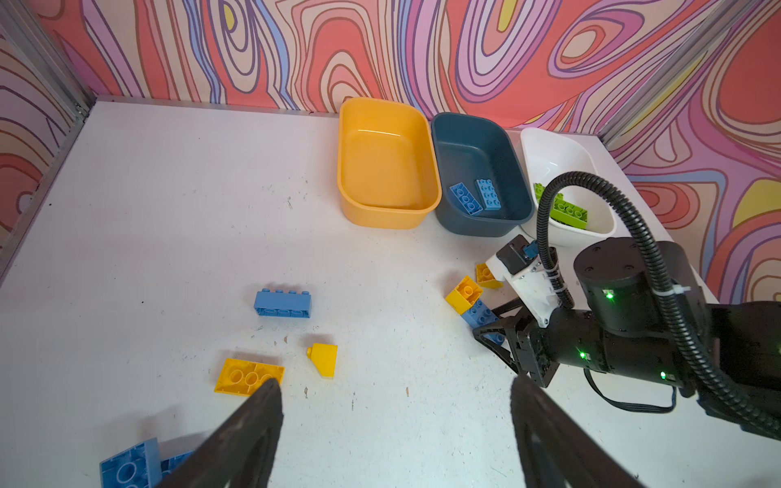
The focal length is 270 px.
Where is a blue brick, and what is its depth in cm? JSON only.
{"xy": [489, 195], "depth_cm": 53.0}
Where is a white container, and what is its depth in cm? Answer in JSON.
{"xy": [554, 155], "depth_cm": 62.0}
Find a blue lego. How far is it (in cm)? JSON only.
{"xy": [128, 470], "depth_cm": 23.0}
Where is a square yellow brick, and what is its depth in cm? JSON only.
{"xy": [242, 377], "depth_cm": 29.8}
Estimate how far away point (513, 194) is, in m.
0.51
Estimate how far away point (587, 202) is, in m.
0.55
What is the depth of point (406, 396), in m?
0.34
